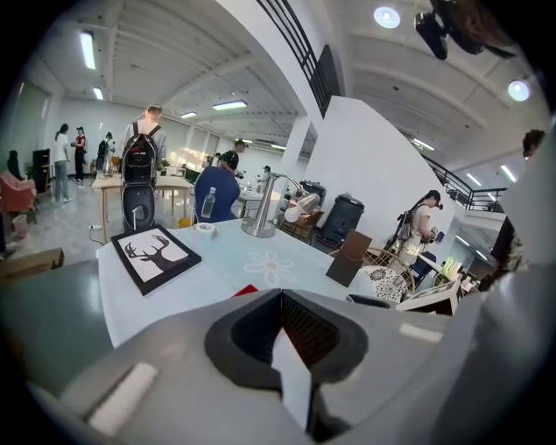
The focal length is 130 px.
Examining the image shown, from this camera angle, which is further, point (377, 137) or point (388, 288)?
point (377, 137)

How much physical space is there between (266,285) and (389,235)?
11.003ft

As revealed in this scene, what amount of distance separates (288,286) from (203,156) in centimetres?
618.7

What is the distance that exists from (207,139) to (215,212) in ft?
16.887

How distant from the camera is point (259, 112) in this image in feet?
9.898

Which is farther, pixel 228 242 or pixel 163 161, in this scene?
pixel 163 161

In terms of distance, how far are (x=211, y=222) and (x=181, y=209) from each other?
2.121m

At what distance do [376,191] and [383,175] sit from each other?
1.301 feet

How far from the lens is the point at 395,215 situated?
2373 mm

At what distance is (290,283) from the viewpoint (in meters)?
0.317

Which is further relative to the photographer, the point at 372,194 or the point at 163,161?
the point at 372,194

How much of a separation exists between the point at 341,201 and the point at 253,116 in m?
3.353

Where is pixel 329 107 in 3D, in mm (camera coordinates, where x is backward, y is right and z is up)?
(-2637, 1312, 2969)

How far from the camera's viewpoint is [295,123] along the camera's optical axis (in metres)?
2.278

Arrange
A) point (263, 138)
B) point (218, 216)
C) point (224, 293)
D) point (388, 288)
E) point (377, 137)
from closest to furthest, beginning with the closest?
point (224, 293) → point (388, 288) → point (218, 216) → point (377, 137) → point (263, 138)

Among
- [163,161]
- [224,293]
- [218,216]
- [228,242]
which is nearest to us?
[224,293]

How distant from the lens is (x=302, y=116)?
2198mm

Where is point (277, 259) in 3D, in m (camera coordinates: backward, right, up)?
(-0.399, -0.003, -0.115)

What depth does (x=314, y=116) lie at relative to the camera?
2.343 m

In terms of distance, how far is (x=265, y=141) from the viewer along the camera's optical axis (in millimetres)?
4744

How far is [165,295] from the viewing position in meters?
0.171

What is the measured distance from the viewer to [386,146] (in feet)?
7.302

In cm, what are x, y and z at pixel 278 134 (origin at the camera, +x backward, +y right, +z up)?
(-425.6, 2.4, 317.1)
